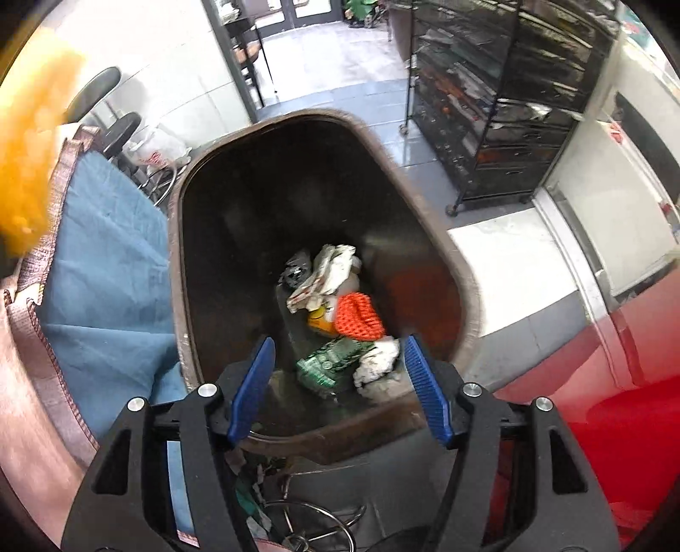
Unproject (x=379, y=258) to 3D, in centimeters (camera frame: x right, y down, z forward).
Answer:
(5.1, -2.2, 34.6)

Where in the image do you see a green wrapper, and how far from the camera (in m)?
[332, 361], 0.389 m

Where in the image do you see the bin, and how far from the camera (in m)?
(298, 127), 0.253 m

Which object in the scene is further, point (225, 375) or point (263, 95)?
point (263, 95)

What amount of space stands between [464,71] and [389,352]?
68.3 centimetres

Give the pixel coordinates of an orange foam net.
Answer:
(358,318)

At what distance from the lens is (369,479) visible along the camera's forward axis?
520 mm

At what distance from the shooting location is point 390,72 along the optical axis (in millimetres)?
1484

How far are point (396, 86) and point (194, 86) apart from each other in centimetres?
104.7

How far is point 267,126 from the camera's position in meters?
0.243

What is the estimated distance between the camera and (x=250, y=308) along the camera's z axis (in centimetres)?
33.8

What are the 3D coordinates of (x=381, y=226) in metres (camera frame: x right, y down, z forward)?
(0.044, -0.054, 0.281)

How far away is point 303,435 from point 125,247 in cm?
33.0

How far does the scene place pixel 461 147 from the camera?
632 mm

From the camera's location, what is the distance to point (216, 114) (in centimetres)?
99.5

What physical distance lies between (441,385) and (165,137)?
1372mm

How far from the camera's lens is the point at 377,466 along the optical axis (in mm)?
533

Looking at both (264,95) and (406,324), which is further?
(264,95)

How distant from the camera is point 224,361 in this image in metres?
0.202

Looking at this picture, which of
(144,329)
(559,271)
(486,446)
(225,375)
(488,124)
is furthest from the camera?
(559,271)

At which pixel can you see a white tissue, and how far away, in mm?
(377, 361), 387 mm
